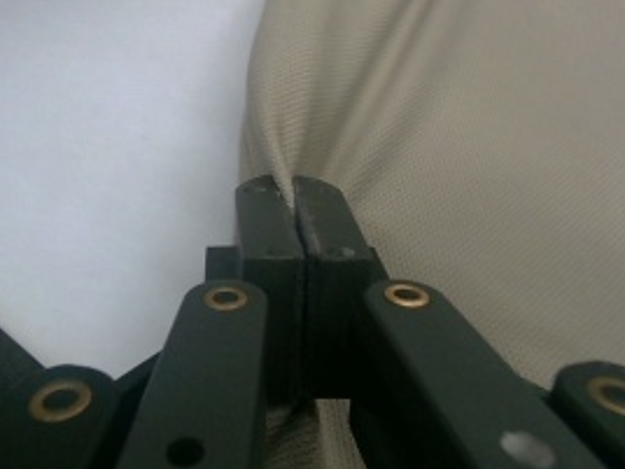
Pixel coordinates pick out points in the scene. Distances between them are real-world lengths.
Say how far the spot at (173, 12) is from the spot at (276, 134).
about 7.3 centimeters
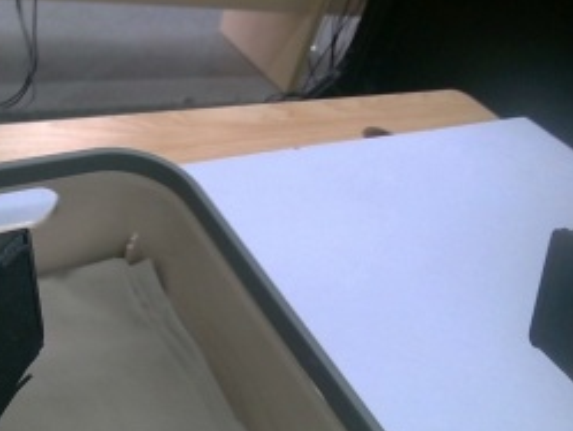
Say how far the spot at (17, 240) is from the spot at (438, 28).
about 149.8 centimeters
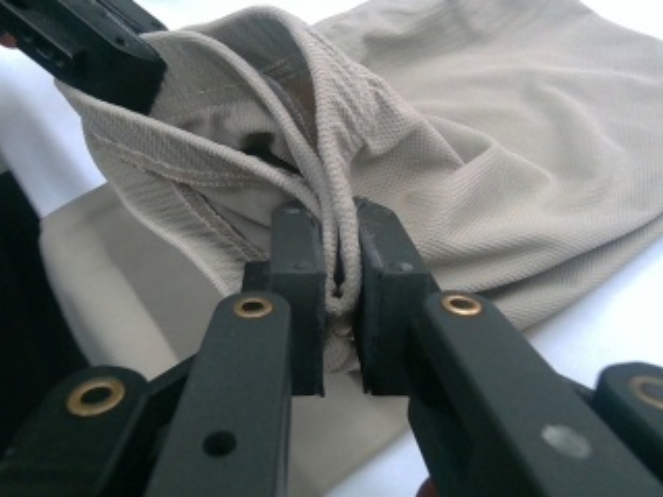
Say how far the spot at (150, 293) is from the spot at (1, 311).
about 17.0 centimeters
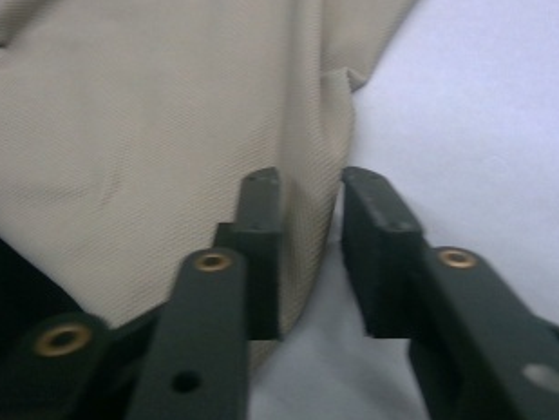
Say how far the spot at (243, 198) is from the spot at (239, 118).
about 4.6 centimeters
